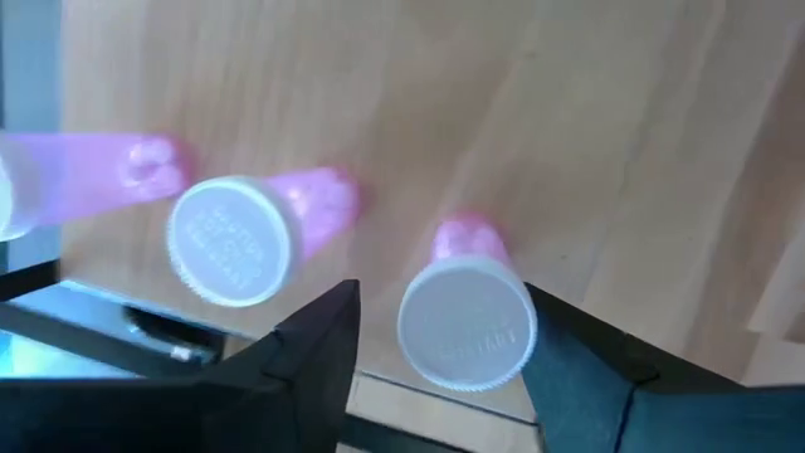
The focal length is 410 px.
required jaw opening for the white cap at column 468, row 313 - 26 millimetres
